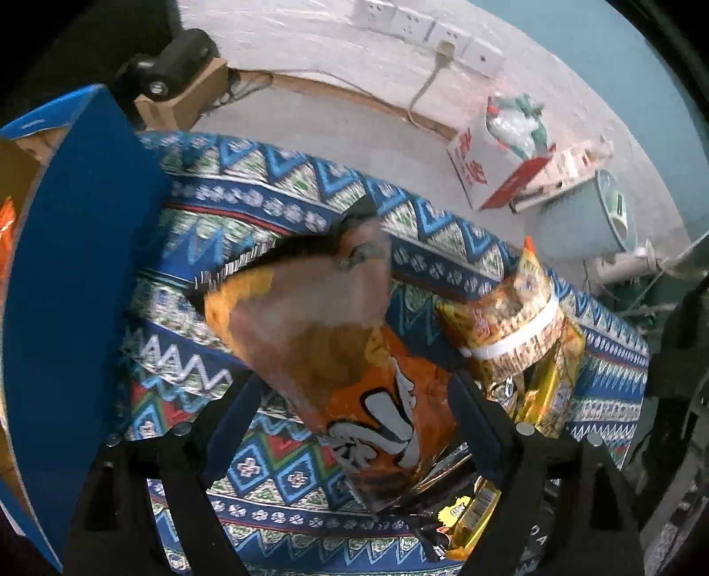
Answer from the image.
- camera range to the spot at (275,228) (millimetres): 156
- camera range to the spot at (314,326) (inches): 3.9
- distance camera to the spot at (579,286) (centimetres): 69.1
